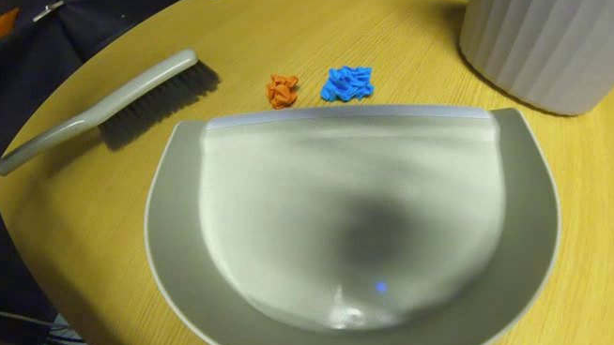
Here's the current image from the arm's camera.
**Question:** the depth at the surface at (333, 153) in centimetres?
**Answer:** 17.9 centimeters

**Question:** Hey, which is nearer the camera, the surface at (281, 182) or the surface at (288, 314)?
**Answer:** the surface at (288, 314)

**Question:** Please report the distance between the lens and the surface at (367, 15). Answer in centimetres.
**Answer:** 36.4 centimeters

